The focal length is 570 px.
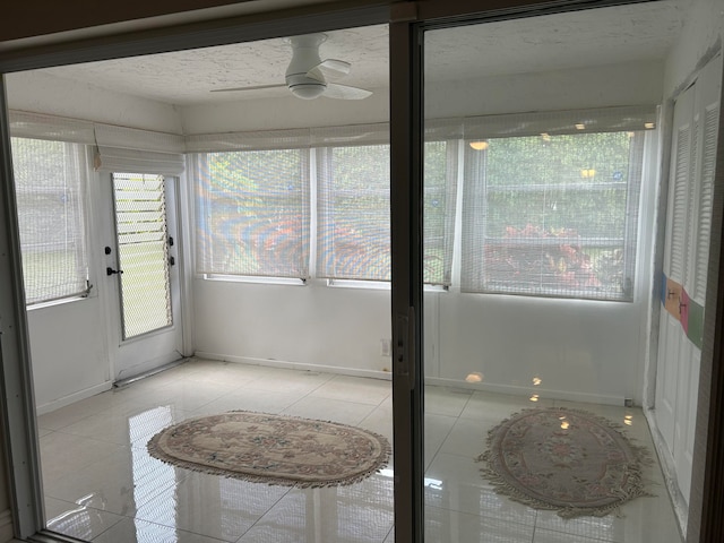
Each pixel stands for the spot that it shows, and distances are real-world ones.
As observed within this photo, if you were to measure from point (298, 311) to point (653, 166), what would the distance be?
3.65m

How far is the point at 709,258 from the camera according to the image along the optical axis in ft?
4.84

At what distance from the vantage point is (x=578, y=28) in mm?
1635

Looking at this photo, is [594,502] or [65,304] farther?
[65,304]

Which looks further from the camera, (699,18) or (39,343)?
(39,343)

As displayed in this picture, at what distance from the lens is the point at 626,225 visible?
1.73m

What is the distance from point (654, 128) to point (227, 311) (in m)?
4.30

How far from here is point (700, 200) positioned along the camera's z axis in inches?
67.7

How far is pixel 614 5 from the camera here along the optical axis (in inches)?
60.6

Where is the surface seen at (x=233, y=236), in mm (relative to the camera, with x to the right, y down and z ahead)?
(-1170, -314, 5152)

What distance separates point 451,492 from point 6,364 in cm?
193

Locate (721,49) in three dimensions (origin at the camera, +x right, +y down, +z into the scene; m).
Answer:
(0.97, -0.60, 1.53)

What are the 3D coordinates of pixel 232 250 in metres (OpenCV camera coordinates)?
(-1.19, -0.19, 5.18)

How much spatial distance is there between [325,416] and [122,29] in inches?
109

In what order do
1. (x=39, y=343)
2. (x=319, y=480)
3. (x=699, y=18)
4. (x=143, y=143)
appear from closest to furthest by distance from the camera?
(x=699, y=18)
(x=319, y=480)
(x=39, y=343)
(x=143, y=143)

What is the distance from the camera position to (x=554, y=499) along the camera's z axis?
197 cm

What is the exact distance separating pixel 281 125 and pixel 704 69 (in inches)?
142

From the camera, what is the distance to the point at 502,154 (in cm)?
182

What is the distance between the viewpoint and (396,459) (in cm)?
186

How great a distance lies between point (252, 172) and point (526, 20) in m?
3.65

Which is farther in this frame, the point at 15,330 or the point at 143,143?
the point at 143,143

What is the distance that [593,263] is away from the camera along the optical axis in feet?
5.75

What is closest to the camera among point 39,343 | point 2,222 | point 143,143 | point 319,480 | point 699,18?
point 699,18
